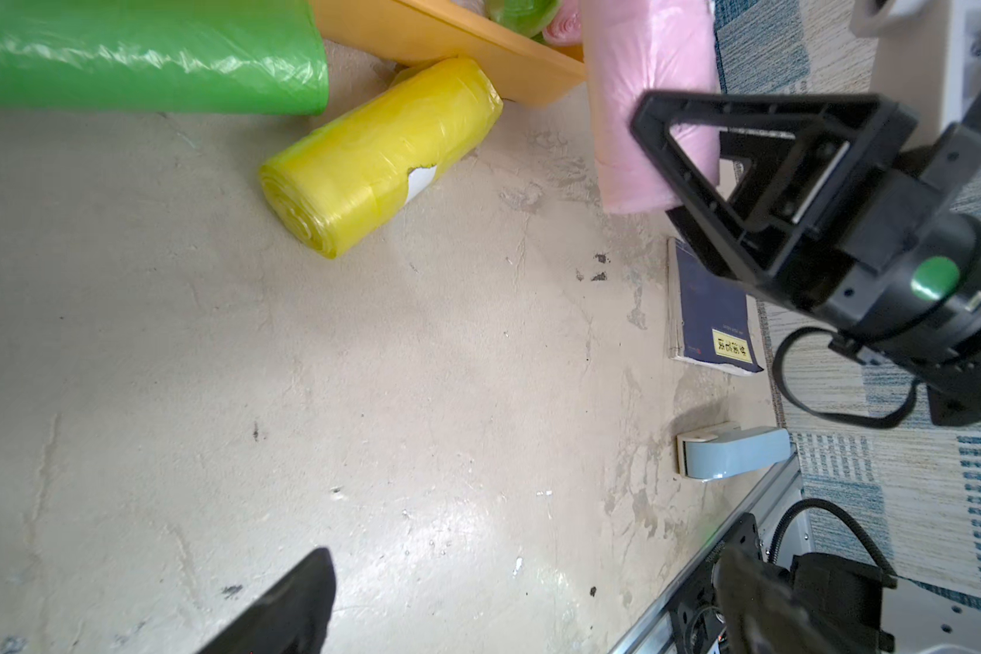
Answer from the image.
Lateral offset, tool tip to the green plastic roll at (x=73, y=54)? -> left: 152mm
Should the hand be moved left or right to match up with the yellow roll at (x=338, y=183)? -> left
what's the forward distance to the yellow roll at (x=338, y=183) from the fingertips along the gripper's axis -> about 125mm
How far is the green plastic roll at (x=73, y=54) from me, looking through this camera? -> about 131mm
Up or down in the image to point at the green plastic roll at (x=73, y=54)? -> up
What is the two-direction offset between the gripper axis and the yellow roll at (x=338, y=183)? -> left: 85mm, then up: 67mm
